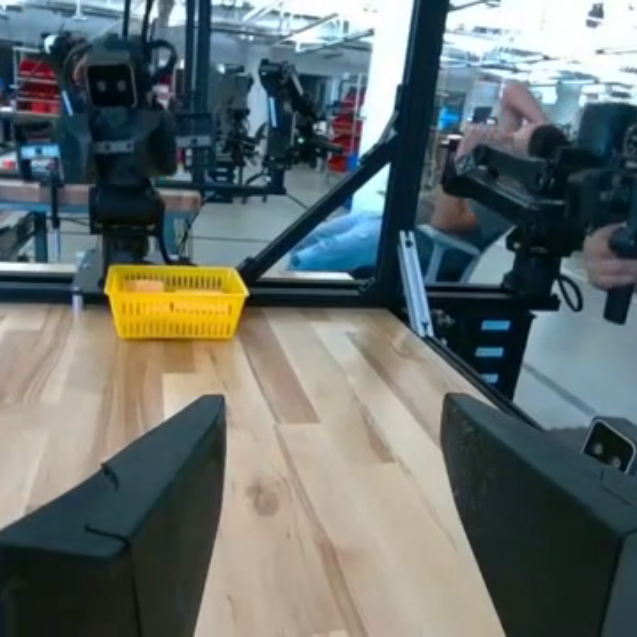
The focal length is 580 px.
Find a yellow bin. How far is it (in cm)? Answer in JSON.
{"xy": [193, 310], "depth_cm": 62.7}
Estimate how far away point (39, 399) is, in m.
0.489
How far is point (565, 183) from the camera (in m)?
0.752
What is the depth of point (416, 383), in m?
0.591
